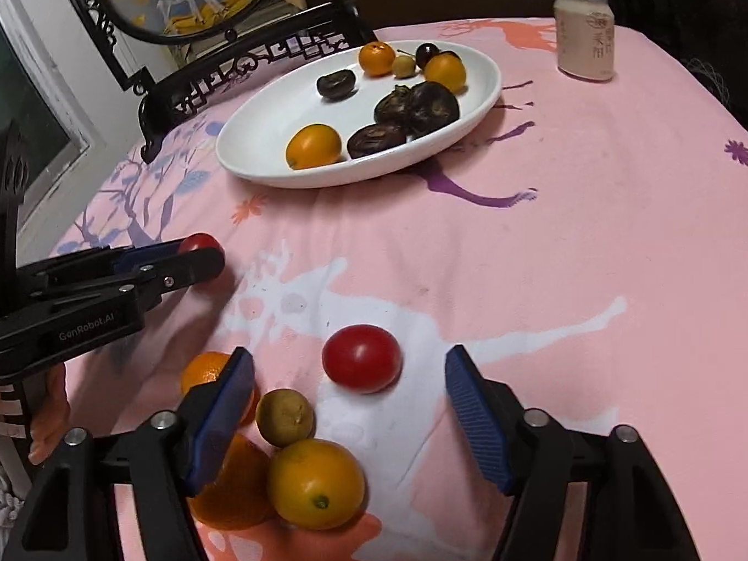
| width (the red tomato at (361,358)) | 0.032 meters |
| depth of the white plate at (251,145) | 0.292 meters |
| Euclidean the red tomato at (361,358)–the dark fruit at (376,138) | 0.142 meters |
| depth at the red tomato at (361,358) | 0.126 meters |
